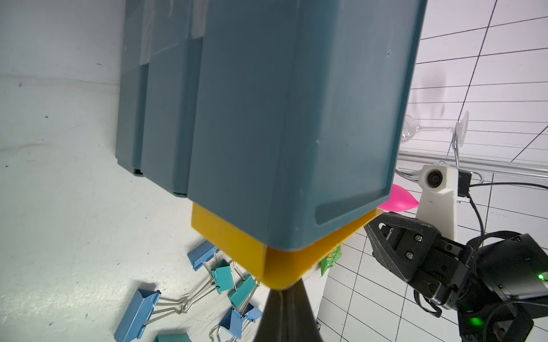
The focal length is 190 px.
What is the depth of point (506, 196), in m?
0.63
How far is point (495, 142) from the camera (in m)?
0.56
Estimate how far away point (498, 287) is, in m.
0.20
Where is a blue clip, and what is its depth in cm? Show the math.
Position in the image: (139, 310)
Edge pixels: (126, 310), (147, 320)
Size in pixels = sqrt((147 - 126)^2 + (320 - 310)^2) = 23 px
Real size: about 2.7 cm
Depth = focal length * real size / size in pixels = 190 * 2.7 / 23 = 22.3 cm
